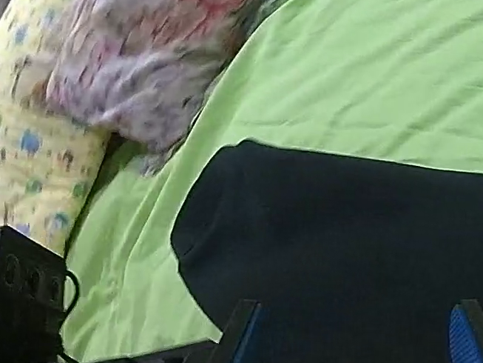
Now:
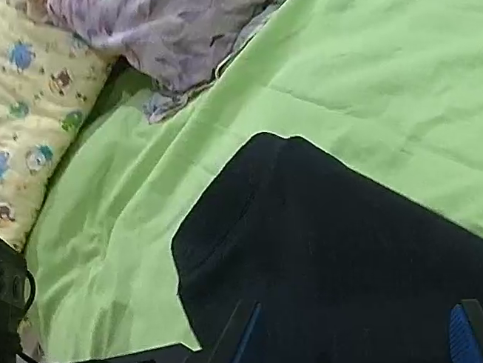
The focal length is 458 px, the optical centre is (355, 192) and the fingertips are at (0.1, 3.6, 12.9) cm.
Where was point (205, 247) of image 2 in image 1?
[194, 233]
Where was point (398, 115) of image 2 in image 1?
[321, 113]
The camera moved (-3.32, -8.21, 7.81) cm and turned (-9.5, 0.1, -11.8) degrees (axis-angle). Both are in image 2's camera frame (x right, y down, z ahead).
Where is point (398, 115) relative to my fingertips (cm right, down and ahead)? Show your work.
Match in image 1: (321, 113)
Lens distortion: small
Without the rotation = (321, 113) rotated by (9.5, -0.1, 11.8) degrees = (344, 27)
Disparity in y = 27 - 115 = -88 px
Pixels from centre = 27 - 192 = -165 px
Depth = (focal length * move down - pixels from centre * move ahead) / disparity = (458 * (-8.21) - (-165) * 7.81) / (-88) = (-3760.18 - (-1288.65)) / (-88) = -2471.53 / (-88) = 28.1 cm
Right of the camera = (x - centre x) * depth / focal length = (398 - 355) * 28.1 / 458 = 2.6 cm
Down from the camera = (y - centre y) * depth / focal length = (115 - 192) * 28.1 / 458 = -4.7 cm
From the fingertips = (right, down, depth) - fingertips = (2.6, -4.7, 28.1) - (0.1, 3.6, 12.9) = (2.5, -8.3, 15.2) cm
Between the fingers? no
